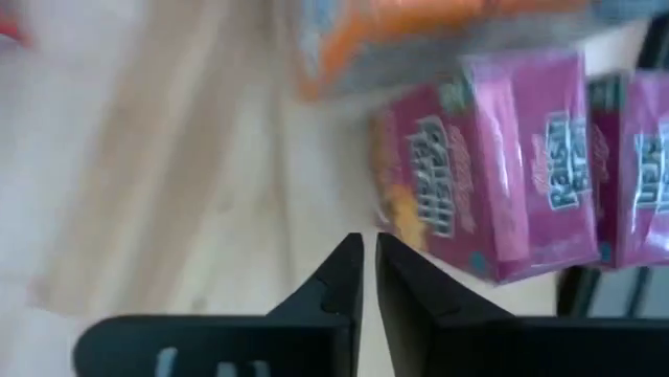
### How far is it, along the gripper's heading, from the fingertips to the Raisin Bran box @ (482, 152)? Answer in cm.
1.1

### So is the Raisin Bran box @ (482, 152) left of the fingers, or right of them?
right

